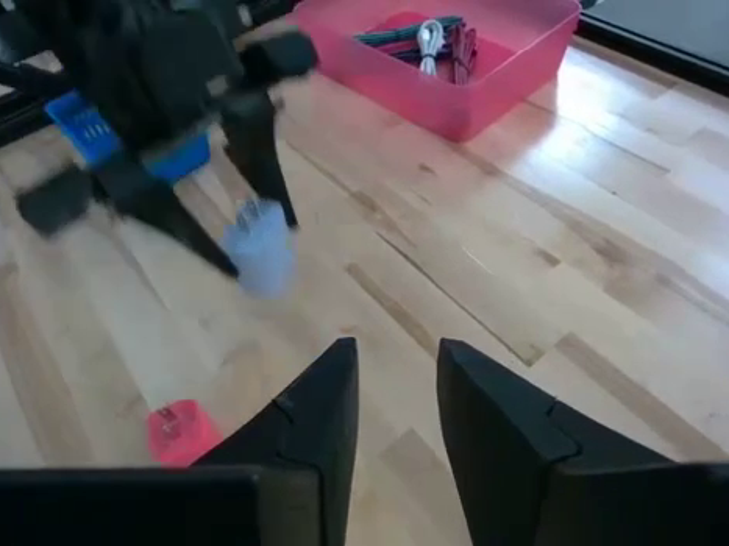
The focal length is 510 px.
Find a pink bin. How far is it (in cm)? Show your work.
Pixel: (525, 28)
Edges: (320, 70), (556, 70)
Size in pixels = 556 − 320 = 236 px
Actual size ≈ 25.3 cm
Distance from the camera = focal length × actual size / size in pixels = 510 × 25.3 / 236 = 54.7 cm
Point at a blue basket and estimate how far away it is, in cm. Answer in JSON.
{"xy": [81, 124], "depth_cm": 49.5}
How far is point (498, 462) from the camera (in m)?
0.07
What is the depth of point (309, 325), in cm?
38.6
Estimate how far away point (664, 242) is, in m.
0.39
